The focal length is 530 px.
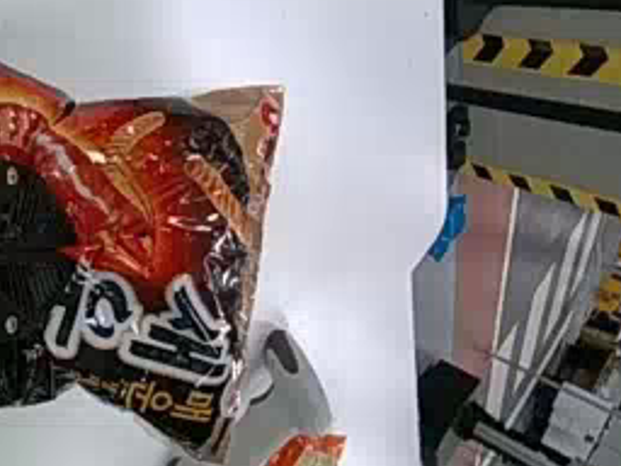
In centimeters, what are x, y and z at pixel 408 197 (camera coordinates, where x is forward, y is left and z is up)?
(63.6, -11.2, 4.1)

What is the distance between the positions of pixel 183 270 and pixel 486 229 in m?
3.658

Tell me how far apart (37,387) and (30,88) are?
127 millimetres

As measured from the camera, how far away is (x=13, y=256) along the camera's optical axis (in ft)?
0.606

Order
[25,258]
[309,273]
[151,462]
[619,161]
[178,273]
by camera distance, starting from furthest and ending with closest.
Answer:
[619,161]
[309,273]
[151,462]
[178,273]
[25,258]

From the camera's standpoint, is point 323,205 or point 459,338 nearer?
point 323,205

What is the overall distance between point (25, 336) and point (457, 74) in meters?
2.453

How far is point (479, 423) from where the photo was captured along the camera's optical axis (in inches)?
136.86

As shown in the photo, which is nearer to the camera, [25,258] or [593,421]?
[25,258]

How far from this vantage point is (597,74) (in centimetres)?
213.5

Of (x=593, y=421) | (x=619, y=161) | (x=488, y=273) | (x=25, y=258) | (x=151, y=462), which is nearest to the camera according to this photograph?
(x=25, y=258)

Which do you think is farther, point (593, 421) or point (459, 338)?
point (593, 421)

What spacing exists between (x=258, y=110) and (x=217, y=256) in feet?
0.242

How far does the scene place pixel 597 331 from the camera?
9.657 meters

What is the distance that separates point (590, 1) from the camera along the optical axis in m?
1.846

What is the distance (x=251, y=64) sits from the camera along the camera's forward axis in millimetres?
358

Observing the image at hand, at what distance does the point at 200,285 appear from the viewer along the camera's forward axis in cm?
21.8

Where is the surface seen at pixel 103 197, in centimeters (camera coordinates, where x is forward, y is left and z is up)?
(21.1, 8.7, 1.5)

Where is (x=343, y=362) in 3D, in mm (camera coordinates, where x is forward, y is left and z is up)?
(673, -39, -165)

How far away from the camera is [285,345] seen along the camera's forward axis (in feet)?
1.625

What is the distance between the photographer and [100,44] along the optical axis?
0.892 ft

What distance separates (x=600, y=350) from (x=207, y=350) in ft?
35.161

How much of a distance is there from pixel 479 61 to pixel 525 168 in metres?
0.547
